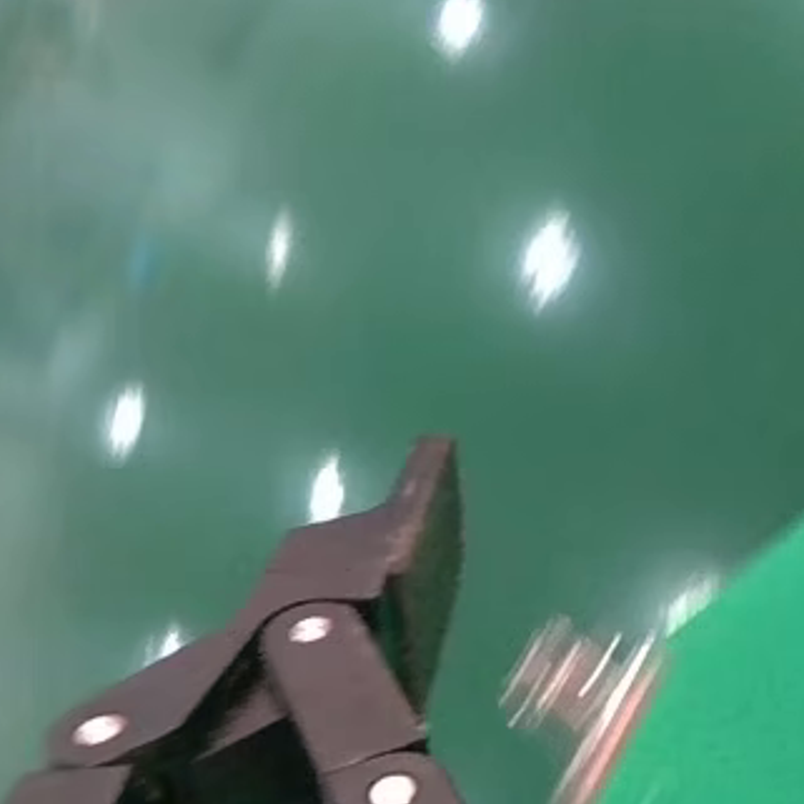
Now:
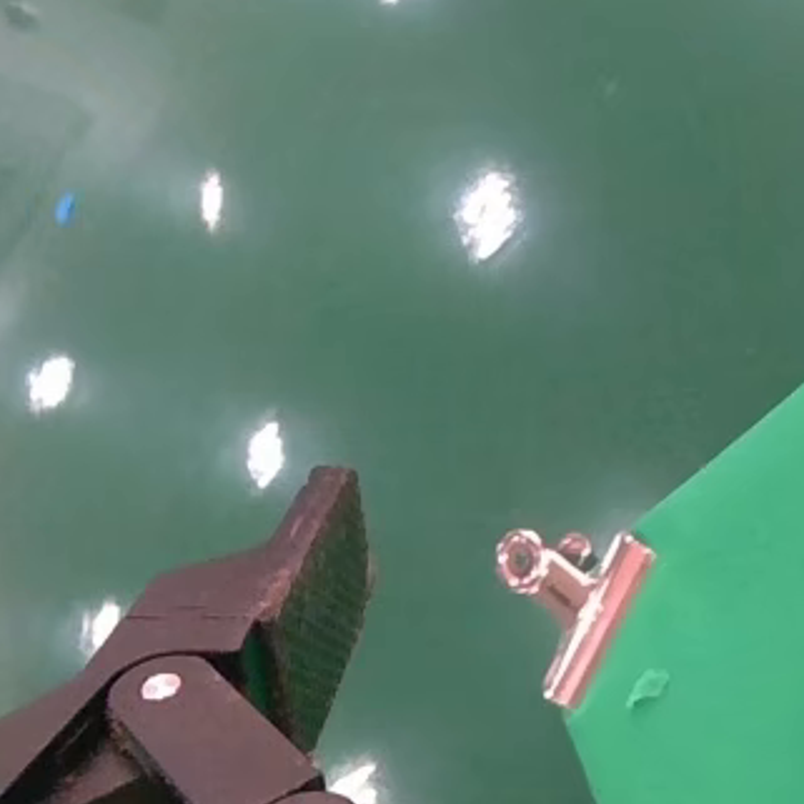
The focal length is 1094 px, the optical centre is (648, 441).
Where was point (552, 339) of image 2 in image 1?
[593, 402]
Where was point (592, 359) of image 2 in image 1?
[630, 424]
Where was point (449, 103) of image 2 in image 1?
[502, 169]
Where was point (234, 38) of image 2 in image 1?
[304, 96]
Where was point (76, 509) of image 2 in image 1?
[145, 541]
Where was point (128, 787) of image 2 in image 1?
on the gripper
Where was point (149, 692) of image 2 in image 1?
on the gripper
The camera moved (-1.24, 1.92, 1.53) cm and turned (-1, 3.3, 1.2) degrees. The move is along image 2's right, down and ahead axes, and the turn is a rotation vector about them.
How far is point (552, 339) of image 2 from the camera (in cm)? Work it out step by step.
In image 1: (593, 402)
Lens distortion: small
Corrected for the turn = (593, 402) rotated by (1, -3.3, -1.2) degrees = (529, 384)
Disparity in y = 384 - 339 = 45 px
Pixels from centre = 384 - 441 = -57 px
Depth = (focal length × move down - pixels from centre × move ahead) / disparity = (1094 × 1.92 - (-57) × 1.53) / 45 = (2100.48 - (-87.21)) / 45 = 2187.69 / 45 = 48.6 cm
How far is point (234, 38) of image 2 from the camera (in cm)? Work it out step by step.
In image 1: (304, 96)
Lens distortion: small
Corrected for the turn = (304, 96) rotated by (1, -3.3, -1.2) degrees = (224, 76)
Disparity in y = 76 - 38 = 38 px
Pixels from centre = 76 - 441 = -365 px
Depth = (focal length × move down - pixels from centre × move ahead) / disparity = (1094 × 1.92 - (-365) × 1.53) / 38 = (2100.48 - (-558.45)) / 38 = 2658.93 / 38 = 70.0 cm
